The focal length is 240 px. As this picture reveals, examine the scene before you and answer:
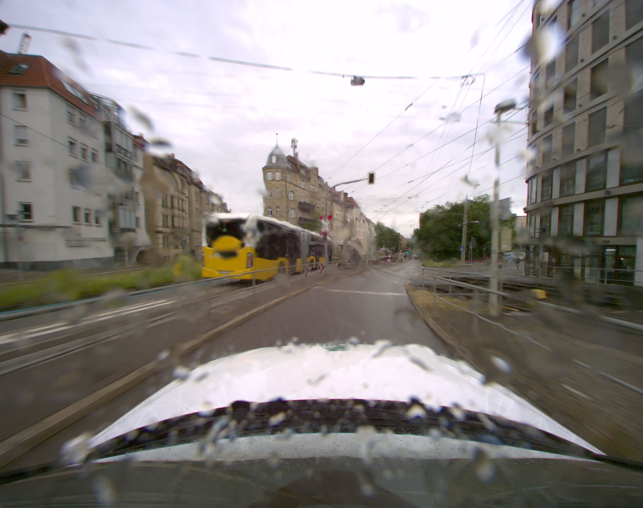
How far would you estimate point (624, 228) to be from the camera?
46.5 ft

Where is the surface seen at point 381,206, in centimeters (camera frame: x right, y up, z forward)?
(523, 429, 2261)

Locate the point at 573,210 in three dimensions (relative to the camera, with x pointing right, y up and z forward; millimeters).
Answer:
(17038, 2881, 16557)

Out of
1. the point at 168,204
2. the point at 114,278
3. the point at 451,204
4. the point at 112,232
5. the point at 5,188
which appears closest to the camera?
the point at 114,278

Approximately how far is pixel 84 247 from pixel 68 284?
19.7m

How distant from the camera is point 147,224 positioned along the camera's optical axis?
35.8m

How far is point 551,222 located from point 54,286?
28527 millimetres

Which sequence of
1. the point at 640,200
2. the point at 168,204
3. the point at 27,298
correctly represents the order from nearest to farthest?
the point at 27,298
the point at 640,200
the point at 168,204

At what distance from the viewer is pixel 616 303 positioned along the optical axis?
776 cm

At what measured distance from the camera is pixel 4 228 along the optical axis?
18.6 metres

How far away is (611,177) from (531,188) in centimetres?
685

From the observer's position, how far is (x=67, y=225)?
2085cm

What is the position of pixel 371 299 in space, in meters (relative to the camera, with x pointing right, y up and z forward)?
(1.57, -1.60, 8.34)

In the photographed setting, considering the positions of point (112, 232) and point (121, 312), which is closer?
point (121, 312)

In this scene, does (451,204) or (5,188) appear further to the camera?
(451,204)

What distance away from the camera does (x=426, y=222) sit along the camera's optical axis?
68.2m

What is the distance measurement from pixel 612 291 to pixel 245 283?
16.5 metres

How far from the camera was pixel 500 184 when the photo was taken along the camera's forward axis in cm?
582

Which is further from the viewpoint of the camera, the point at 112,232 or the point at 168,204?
the point at 168,204

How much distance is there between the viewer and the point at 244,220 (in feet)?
34.4

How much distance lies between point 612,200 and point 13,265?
43.0m

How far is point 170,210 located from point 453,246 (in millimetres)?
50842

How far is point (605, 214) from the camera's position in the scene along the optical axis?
14683 millimetres
